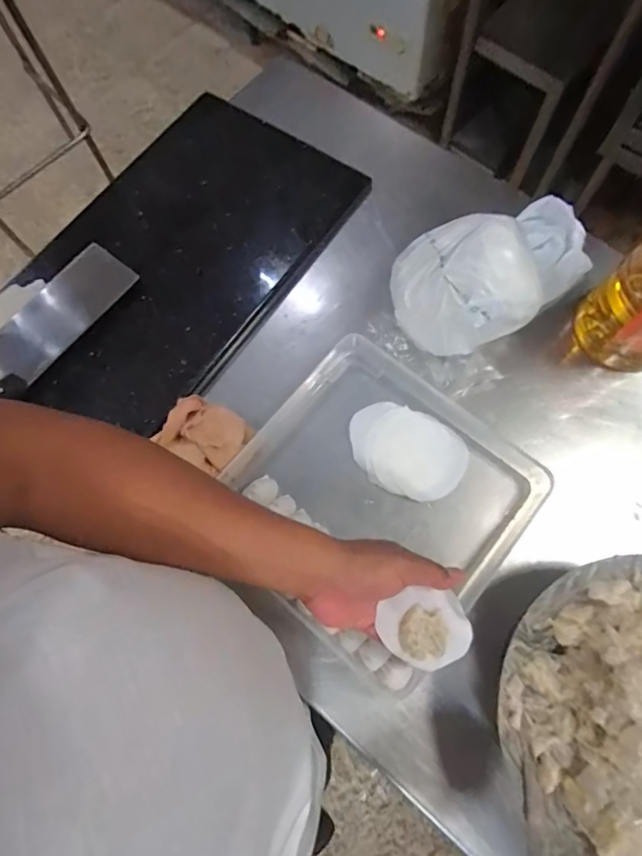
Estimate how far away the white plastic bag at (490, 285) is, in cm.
56.0
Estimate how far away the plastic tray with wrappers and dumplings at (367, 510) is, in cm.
54.0
